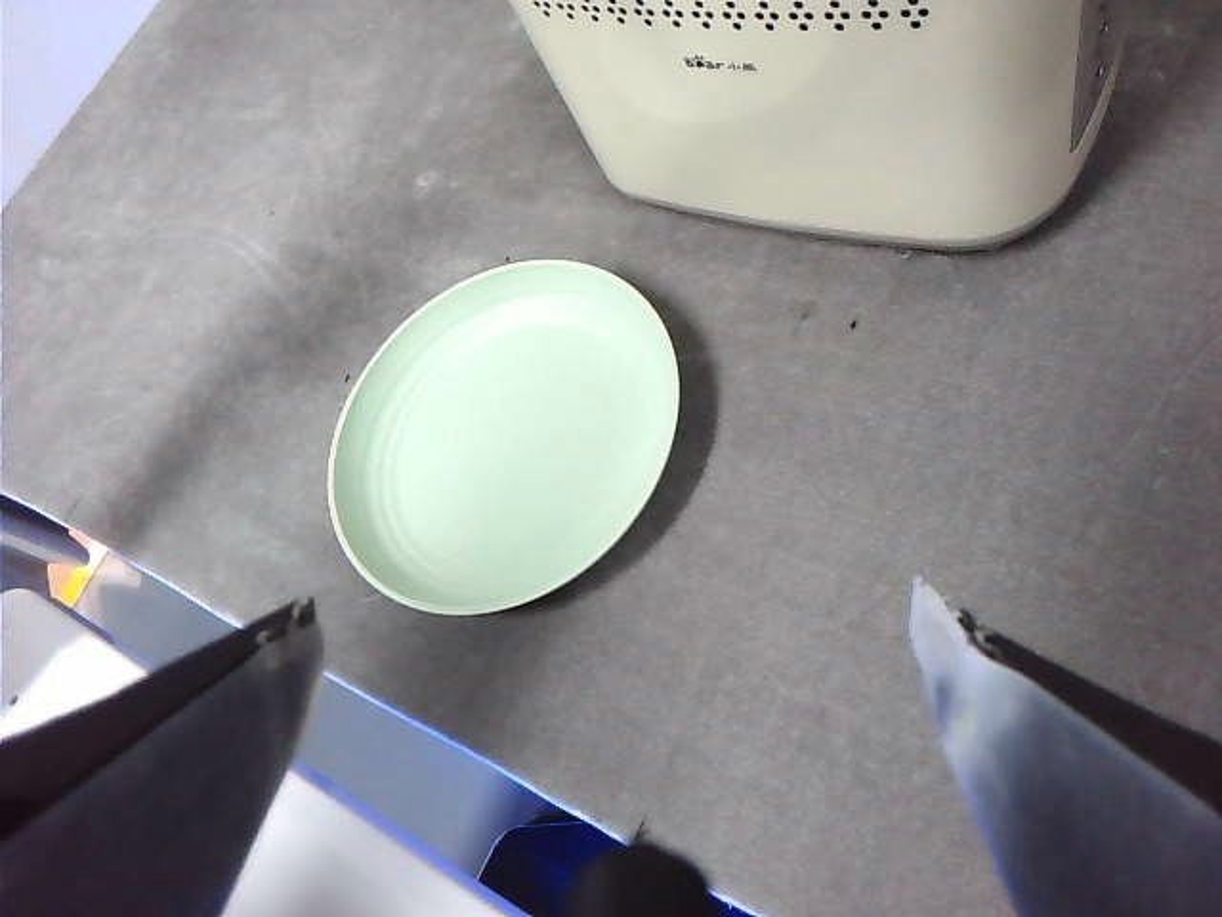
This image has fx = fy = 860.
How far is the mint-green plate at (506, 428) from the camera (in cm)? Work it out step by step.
Physical span: about 19.6 cm
Edge pixels: (365, 577), (643, 299)
Span in the image = sqrt((643 - 365)^2 + (577 - 299)^2) = 393 px
Depth = focal length * physical span / span in the image = 860 * 19.6 / 393 = 42.9 cm
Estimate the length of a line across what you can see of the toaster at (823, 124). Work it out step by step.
Physical span: about 23.6 cm
Edge pixels: (577, 124), (1098, 124)
Span in the image = 1098 - 577 = 521 px
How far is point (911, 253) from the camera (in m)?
0.416
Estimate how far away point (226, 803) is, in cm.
10.3
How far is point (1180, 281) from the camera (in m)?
0.364
